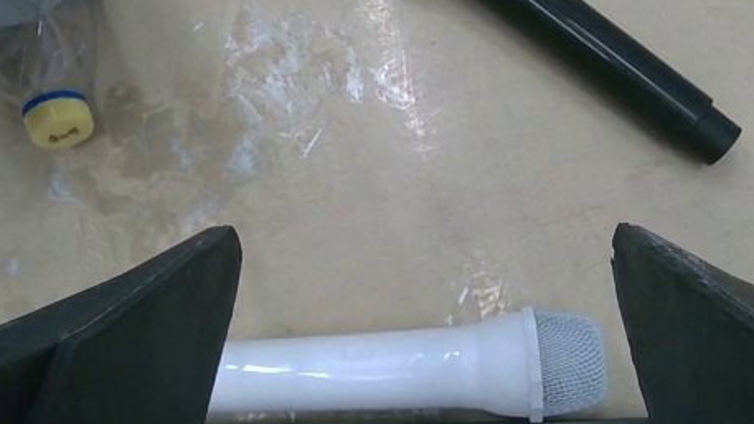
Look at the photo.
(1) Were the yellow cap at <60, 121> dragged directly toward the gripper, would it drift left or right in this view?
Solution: right
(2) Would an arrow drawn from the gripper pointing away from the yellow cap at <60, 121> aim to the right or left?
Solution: right
